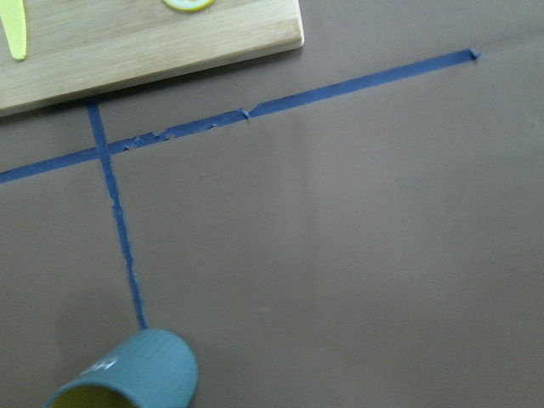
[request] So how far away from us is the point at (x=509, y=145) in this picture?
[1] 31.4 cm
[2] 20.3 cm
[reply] 1
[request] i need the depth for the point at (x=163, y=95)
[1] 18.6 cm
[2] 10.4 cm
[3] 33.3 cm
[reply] 3
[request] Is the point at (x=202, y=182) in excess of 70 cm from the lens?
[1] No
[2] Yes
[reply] 1
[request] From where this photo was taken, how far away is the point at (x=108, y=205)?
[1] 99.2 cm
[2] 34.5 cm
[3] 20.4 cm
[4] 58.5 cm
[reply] 2
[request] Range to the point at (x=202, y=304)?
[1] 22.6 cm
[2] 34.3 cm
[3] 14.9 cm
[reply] 2
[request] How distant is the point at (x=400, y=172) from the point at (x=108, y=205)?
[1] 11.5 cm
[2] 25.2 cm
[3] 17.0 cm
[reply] 2
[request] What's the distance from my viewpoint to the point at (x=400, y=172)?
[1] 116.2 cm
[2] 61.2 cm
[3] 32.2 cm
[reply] 3
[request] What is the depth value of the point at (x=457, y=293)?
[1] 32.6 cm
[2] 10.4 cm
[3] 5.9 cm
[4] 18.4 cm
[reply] 1
